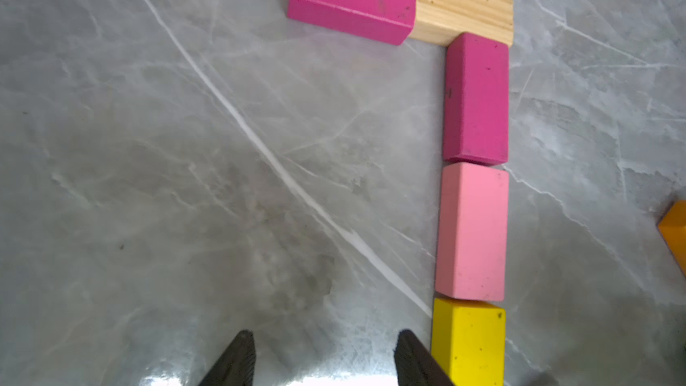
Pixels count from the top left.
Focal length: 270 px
Query: gripper aperture needed for the magenta block located at (x=475, y=97)? I need it in centimeters. Reply in plain English.
Result: About 3.3 cm across.
Query: How wide do my fingers need to spread to hold the pink block located at (x=471, y=231)? I need it in centimeters. Reply in plain English.
Result: Something like 3.3 cm.
Query: Please compute the straight-line distance between the magenta block located at (x=475, y=97) and the yellow block located at (x=467, y=358). I need it in centimeters. Reply in plain English.
Result: I'd say 11.7 cm.
Query: The magenta block located at (x=475, y=97) — real length? I need it in centimeters. Reply in plain English.
Result: It's 6.1 cm long.
